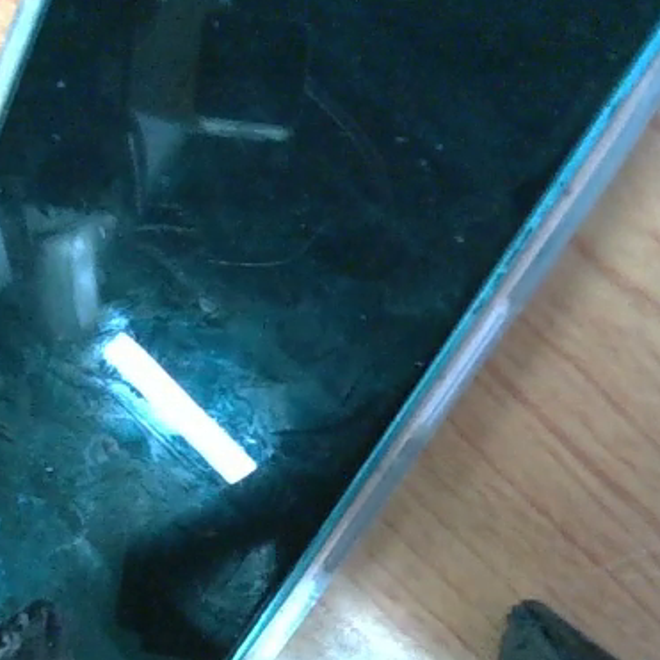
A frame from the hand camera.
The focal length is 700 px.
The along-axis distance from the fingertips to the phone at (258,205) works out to 2 centimetres.
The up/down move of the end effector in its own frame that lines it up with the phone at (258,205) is 5 centimetres up.
